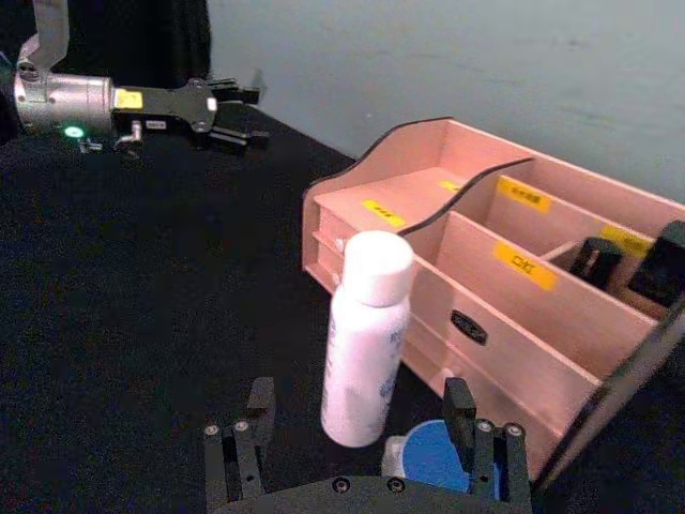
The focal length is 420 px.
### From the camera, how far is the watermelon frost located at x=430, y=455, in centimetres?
22.0 cm

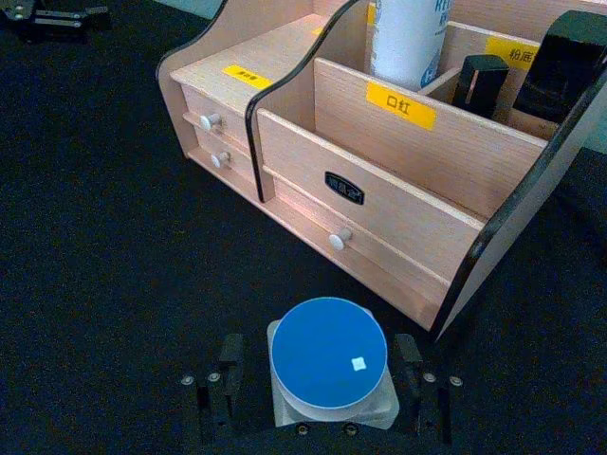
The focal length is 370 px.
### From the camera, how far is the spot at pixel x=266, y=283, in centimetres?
26.1 cm

